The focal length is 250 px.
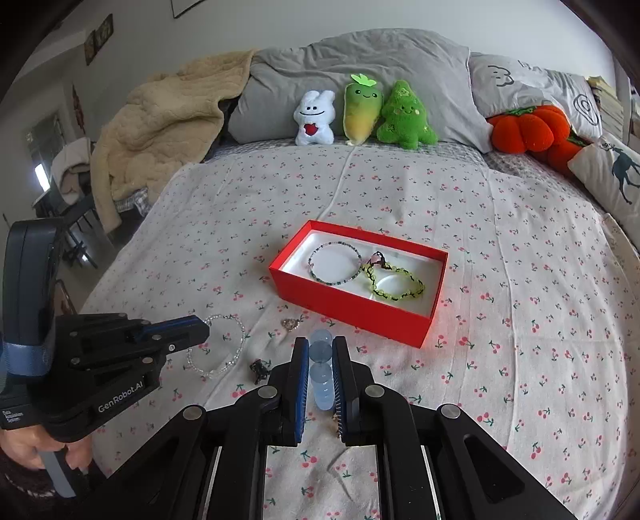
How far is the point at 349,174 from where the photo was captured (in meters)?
0.449

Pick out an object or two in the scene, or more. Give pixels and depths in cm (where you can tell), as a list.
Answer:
- red box [352, 308]: 24.0 cm
- small gold charm [289, 323]: 27.7 cm
- clear bead bracelet [218, 346]
- beige blanket [159, 132]: 70.8 cm

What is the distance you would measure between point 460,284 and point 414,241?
0.288ft

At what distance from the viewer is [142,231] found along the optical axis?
547 millimetres

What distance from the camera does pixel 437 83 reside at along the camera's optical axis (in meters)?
0.488

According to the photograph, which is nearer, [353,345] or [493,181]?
[353,345]

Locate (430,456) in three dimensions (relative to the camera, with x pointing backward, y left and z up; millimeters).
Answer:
(-58, -35, -56)

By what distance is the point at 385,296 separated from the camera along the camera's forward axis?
24.1cm

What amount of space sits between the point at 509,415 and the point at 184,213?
0.711 metres

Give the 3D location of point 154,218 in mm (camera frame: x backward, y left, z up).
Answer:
(-580, 485, 184)

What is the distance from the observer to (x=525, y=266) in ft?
0.906

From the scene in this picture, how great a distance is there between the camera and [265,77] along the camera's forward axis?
64.4cm

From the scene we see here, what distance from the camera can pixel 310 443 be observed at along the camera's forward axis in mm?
183

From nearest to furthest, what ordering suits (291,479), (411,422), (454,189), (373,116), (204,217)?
(411,422), (291,479), (454,189), (204,217), (373,116)

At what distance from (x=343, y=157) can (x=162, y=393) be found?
523 mm

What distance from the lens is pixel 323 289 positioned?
0.789 ft

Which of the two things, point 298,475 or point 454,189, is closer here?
point 298,475

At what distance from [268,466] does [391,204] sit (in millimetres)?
401
